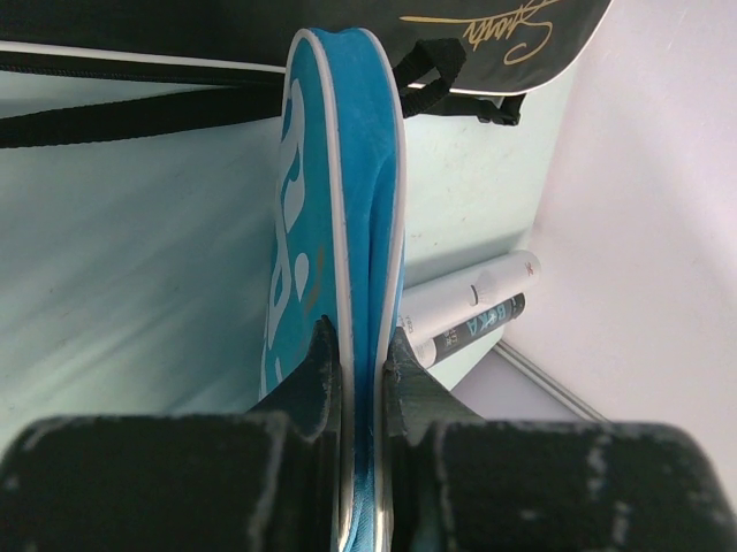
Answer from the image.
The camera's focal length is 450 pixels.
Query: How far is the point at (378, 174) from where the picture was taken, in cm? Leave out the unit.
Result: 12.2
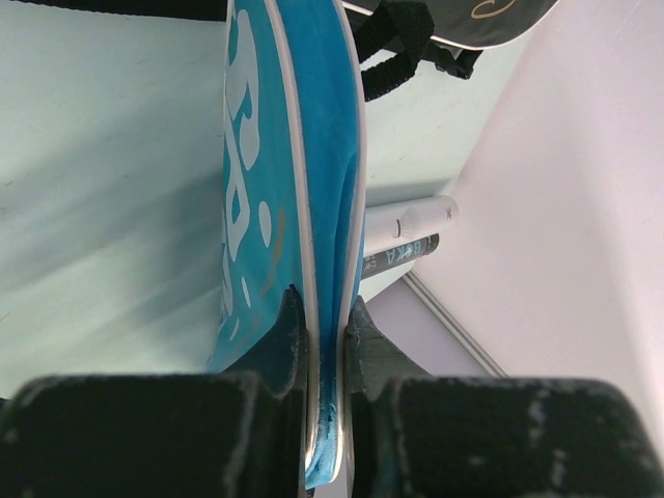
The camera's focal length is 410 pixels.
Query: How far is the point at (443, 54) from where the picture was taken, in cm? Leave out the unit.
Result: 38.8
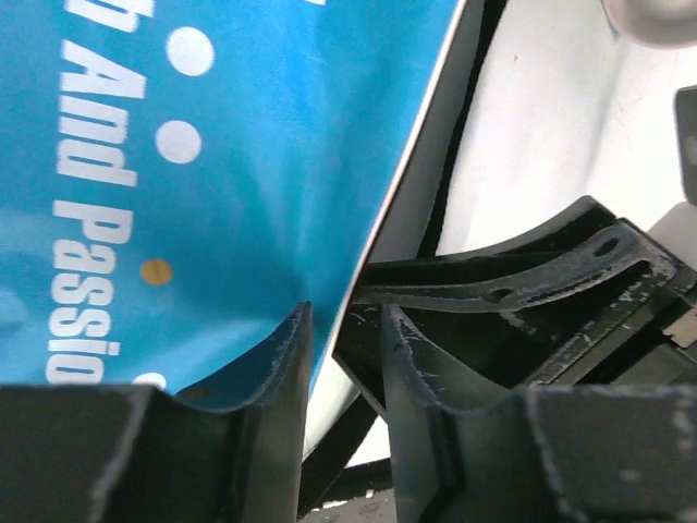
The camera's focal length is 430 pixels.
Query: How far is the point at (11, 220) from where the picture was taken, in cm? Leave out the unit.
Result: 10.2
